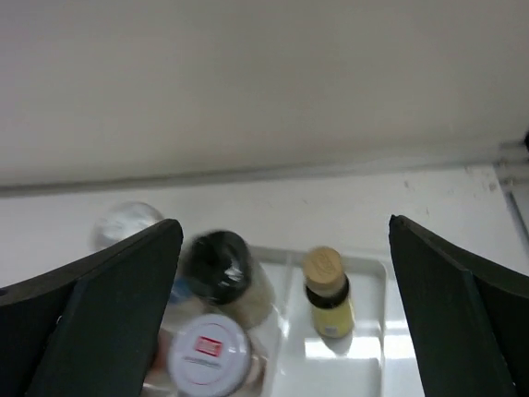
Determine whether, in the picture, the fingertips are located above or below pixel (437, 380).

above

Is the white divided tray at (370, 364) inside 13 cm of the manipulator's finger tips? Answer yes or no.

no

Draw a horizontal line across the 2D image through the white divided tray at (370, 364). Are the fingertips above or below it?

above

